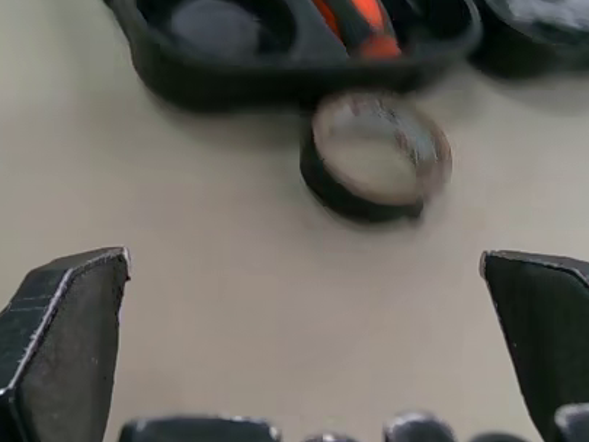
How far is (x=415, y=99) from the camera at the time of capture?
0.803ft

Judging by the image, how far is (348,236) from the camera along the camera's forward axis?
0.20m

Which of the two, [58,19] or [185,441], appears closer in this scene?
[185,441]

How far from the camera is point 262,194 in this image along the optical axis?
0.645 ft

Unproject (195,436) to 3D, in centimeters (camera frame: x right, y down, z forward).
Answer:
(-0.9, 1.9, 5.0)

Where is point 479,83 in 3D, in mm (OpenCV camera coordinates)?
(83, -62, 266)

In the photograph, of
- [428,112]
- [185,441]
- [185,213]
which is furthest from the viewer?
[428,112]

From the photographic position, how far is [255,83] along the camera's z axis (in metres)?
0.19

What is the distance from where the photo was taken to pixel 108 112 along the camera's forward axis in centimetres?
20.1

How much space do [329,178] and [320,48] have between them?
52mm

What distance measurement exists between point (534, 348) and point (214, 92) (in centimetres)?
13.8

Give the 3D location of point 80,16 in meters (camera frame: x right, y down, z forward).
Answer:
(-0.084, -0.081, 0.226)

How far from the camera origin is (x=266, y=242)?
18.6 centimetres

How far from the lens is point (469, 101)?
25.6cm

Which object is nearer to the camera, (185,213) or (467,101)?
(185,213)

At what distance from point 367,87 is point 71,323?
0.17 m

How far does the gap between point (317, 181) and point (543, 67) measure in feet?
0.42

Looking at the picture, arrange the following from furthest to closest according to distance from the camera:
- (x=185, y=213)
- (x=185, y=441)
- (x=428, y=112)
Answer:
(x=428, y=112) → (x=185, y=213) → (x=185, y=441)

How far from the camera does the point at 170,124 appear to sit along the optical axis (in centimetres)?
20.5

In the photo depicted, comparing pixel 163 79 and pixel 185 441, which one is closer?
pixel 185 441

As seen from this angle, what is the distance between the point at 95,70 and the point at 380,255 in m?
0.12

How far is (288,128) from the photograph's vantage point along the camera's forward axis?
0.22 m

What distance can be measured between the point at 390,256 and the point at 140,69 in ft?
0.37
